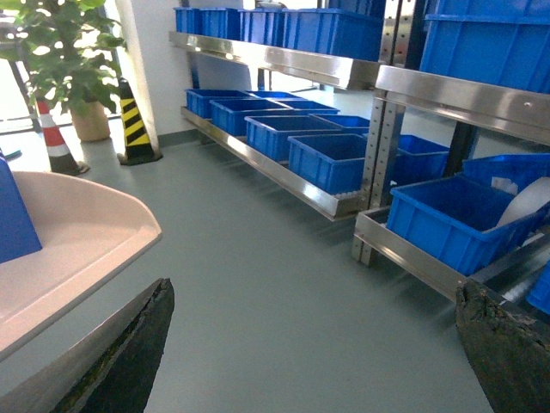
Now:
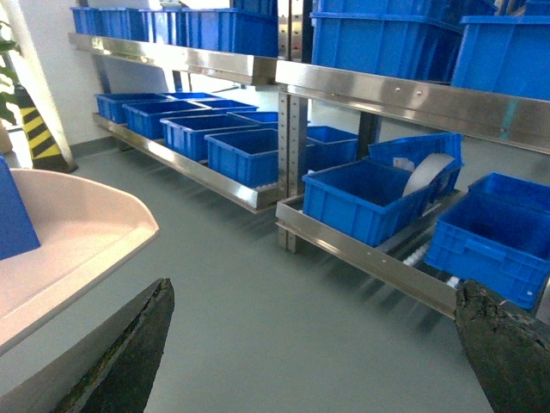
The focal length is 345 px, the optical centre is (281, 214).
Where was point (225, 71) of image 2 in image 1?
[319, 74]
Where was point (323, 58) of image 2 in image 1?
[435, 65]
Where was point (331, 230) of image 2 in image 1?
[416, 249]
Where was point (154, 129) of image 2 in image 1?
[237, 126]
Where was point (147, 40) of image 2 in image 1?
[242, 39]
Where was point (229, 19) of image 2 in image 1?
[330, 20]
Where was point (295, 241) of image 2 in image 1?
[370, 254]
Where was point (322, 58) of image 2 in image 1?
[434, 64]
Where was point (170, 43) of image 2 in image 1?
[265, 43]
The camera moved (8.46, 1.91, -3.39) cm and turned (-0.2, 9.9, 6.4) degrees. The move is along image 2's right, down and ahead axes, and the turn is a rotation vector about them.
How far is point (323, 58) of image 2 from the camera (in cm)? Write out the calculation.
In image 1: (435, 65)
Lens distortion: small
Without the rotation = (435, 65) rotated by (0.2, -9.9, -6.4) degrees = (352, 60)
Shift in x = 352 - 323 = 29 px
Pixels from centre = 352 - 281 = 71 px
Depth = (focal length * move right - pixels from centre * move ahead) / shift = (345 * 8.46 - 71 * (-3.39)) / 29 = (2918.7 - (-240.69)) / 29 = 3159.39 / 29 = 108.9 cm
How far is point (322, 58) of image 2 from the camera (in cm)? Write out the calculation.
In image 1: (434, 64)
Lens distortion: small
Without the rotation = (434, 64) rotated by (0.2, -9.9, -6.4) degrees = (351, 59)
Shift in x = 351 - 322 = 29 px
Pixels from centre = 351 - 281 = 70 px
Depth = (focal length * move right - pixels from centre * move ahead) / shift = (345 * 8.46 - 70 * (-3.39)) / 29 = (2918.7 - (-237.3)) / 29 = 3156 / 29 = 108.8 cm
